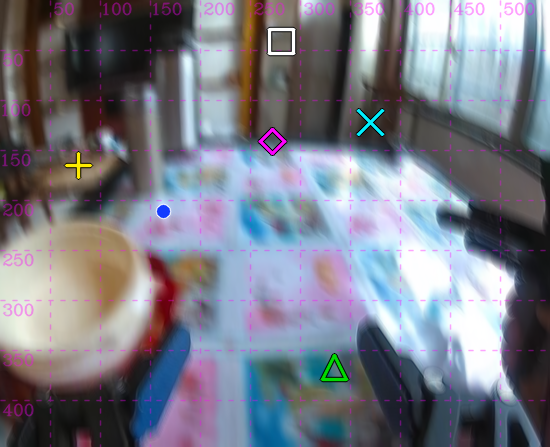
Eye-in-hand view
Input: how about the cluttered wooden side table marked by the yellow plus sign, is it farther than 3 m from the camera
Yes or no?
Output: no
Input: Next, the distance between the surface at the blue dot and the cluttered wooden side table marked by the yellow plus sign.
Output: Best guess: 2.20 m.
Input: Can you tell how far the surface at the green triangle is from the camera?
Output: Roughly 0.20 m from the viewpoint.
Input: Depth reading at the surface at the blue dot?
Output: I'd estimate 0.40 m.
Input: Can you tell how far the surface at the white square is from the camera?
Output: The depth is 1.98 m.
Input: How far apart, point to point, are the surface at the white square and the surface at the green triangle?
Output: Approximately 2.45 m.
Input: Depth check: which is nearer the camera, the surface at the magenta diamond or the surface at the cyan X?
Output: Going with the surface at the magenta diamond.
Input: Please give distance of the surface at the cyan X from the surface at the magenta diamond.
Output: Just about 1.35 m.
